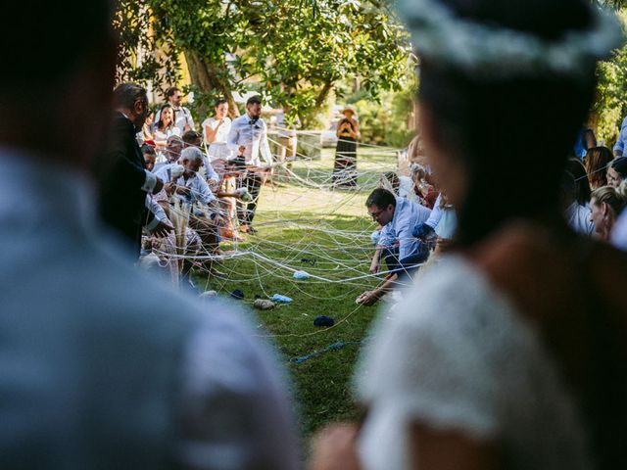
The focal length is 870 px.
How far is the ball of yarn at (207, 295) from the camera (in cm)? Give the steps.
Edges: (200, 295), (217, 294)
Physical size ≈ 17.5 cm
Size in the image = √((217 - 200)² + (295 - 294)²) = 17 px
Distance from the camera = focal length × physical size / size in the image = 870 × 17.5 / 17 = 895.6 cm
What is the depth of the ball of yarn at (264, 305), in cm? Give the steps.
Edges: (253, 303), (275, 305)
Physical size ≈ 21.6 cm
Size in the image = √((275 - 253)² + (305 - 303)²) = 22 px
Distance from the camera = focal length × physical size / size in the image = 870 × 21.6 / 22 = 854.2 cm
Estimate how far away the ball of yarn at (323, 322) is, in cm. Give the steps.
Edges: (313, 321), (334, 321)
Physical size ≈ 19.4 cm
Size in the image = 334 - 313 = 21 px
Distance from the camera = focal length × physical size / size in the image = 870 × 19.4 / 21 = 803.7 cm
